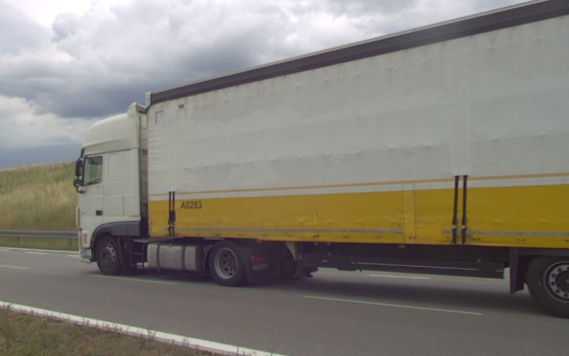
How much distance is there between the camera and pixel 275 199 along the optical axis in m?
10.3

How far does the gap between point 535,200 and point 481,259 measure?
4.38 ft

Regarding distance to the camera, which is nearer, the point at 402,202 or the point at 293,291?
the point at 402,202

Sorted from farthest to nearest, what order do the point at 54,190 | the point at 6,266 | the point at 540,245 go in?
the point at 54,190 → the point at 6,266 → the point at 540,245

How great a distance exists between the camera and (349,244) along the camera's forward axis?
10085 millimetres

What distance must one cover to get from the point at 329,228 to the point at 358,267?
2.54 feet

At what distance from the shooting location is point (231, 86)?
10917 millimetres

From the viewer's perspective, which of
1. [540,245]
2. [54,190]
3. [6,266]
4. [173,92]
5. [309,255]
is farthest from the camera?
[54,190]

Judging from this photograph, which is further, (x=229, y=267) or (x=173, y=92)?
(x=173, y=92)

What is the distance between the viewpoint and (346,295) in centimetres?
996

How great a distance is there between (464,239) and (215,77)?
5598 millimetres

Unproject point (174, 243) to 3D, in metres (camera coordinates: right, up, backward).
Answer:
(-2.34, -1.36, -11.92)

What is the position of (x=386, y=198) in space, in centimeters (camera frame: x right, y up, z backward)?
(154, -32, -910)

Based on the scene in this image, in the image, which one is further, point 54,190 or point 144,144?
point 54,190

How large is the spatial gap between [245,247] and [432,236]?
351 cm

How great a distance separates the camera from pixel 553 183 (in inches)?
308

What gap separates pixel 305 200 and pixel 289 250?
1.00 metres

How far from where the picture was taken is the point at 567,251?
8.18 meters

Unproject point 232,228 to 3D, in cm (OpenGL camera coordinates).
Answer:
(-100, -93, -1084)

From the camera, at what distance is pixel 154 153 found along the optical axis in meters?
12.3

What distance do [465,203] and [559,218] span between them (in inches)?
45.4

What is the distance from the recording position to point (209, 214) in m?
11.2

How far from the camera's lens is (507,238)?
8108 millimetres
